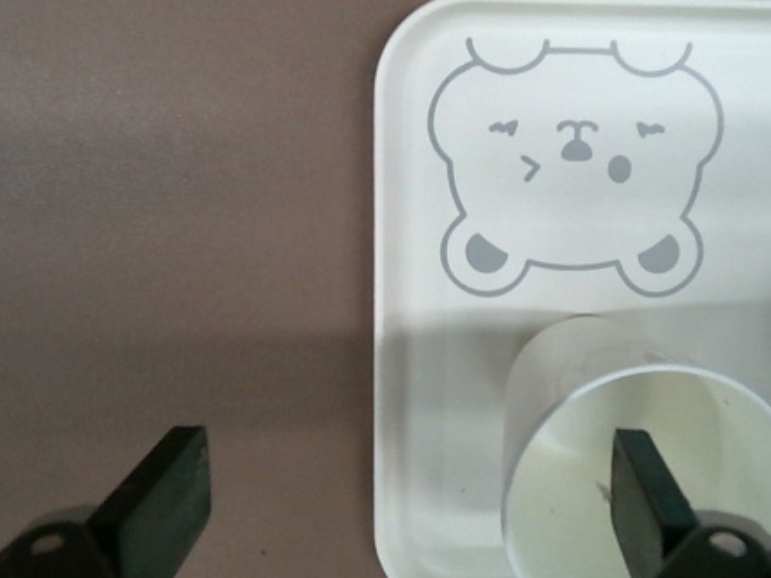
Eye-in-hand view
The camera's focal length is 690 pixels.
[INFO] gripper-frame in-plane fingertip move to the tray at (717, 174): right by 10.4 cm; up by 6.7 cm
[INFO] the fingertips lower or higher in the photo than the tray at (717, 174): lower
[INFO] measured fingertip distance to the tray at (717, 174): 15.0 cm
